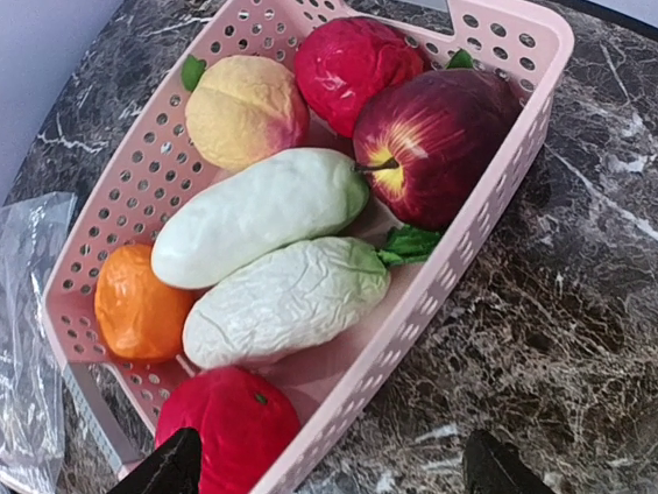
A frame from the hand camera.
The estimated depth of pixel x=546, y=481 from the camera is 15.5 cm.
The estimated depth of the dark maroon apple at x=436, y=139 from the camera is 14.8 cm.
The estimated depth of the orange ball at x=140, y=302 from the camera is 21.7 cm.
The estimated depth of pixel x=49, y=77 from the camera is 52.3 cm.
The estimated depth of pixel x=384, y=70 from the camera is 18.5 cm.
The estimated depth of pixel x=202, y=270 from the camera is 20.7 cm.
